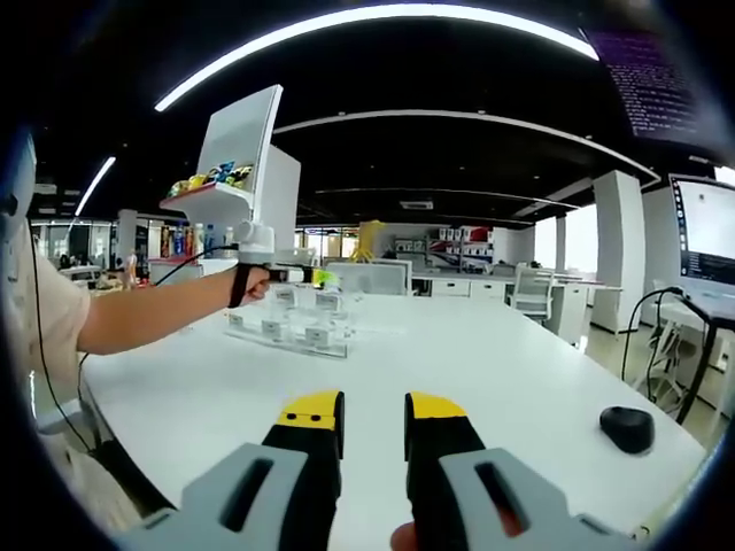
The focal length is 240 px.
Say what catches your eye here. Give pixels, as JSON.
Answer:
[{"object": "clear reagent rack", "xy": [293, 321]}, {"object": "black mouse", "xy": [627, 428]}]

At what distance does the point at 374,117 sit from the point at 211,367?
10.785ft

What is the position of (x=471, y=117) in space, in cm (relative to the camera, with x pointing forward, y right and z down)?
(230.2, 114.4, -191.8)

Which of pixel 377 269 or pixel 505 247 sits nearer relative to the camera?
pixel 377 269

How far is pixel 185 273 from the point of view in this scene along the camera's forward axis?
934mm

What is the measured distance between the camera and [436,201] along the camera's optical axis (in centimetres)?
536.3

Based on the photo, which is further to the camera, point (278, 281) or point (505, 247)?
point (505, 247)

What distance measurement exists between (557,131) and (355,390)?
3492 millimetres

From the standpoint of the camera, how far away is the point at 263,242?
1.294 ft

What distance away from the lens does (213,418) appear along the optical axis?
0.208 metres

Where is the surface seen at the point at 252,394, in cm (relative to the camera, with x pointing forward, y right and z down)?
(28.4, -17.8, 16.9)

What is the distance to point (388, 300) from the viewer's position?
113.2cm

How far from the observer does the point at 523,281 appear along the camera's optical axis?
2.197 meters

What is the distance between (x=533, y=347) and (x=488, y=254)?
522.0 cm

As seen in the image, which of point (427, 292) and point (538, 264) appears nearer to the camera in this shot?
point (427, 292)

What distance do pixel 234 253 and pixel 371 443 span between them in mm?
1299

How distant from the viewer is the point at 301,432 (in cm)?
7.3

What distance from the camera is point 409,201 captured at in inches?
199.34
